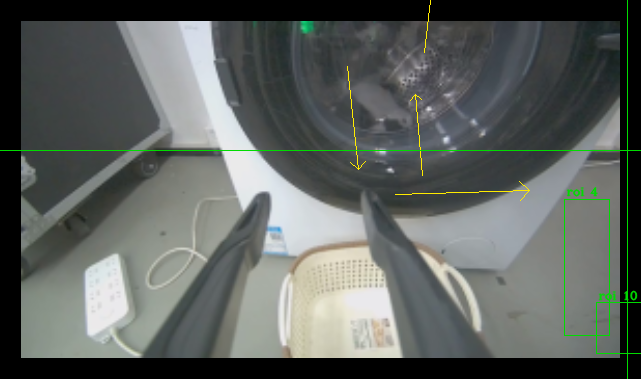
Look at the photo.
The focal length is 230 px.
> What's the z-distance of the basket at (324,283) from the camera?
Approximately 20.1 inches.
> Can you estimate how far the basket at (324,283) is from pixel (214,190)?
The distance is about 23.9 inches.
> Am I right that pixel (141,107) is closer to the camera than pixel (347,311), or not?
No
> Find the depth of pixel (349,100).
14.8 inches, roughly.
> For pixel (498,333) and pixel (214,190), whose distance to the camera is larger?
The more distant is pixel (214,190).
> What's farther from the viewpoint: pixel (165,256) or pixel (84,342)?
Pixel (165,256), I'd say.
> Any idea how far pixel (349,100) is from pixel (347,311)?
The distance is about 17.3 inches.
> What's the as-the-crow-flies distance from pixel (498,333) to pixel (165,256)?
Around 33.9 inches, point to point.
